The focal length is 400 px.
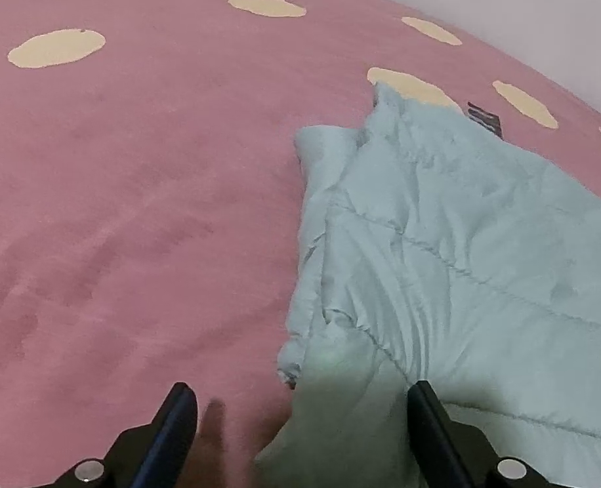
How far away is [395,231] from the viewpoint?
15.8 centimetres

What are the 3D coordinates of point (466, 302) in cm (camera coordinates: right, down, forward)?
(6.6, 2.2, 14.9)

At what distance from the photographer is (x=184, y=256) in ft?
0.556

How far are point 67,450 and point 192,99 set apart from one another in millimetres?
233

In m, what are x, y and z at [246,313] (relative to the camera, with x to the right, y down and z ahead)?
(-0.022, 0.028, 0.158)

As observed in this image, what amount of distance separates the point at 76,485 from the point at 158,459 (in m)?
0.021

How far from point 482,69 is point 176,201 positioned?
20.44 inches

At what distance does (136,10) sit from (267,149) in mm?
322

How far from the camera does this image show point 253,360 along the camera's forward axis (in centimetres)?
14.4

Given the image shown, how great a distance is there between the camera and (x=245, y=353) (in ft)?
0.476

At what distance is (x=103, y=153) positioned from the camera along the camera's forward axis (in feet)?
0.672

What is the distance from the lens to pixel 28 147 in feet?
0.645

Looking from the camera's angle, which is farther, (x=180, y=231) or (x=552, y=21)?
(x=552, y=21)

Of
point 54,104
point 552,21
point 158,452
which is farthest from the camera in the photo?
point 552,21

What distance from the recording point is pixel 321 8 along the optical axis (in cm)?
51.8

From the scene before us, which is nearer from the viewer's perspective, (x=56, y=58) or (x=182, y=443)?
(x=182, y=443)

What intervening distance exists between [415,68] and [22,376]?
46.1 centimetres

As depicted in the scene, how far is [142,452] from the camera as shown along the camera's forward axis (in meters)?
0.074

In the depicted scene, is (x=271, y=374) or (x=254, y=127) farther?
(x=254, y=127)

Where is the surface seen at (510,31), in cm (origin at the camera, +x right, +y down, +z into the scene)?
(40.7, -43.3, 63.5)

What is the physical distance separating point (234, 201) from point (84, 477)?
0.508 ft

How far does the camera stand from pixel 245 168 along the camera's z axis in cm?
22.3

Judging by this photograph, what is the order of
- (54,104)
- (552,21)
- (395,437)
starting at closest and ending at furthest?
1. (395,437)
2. (54,104)
3. (552,21)
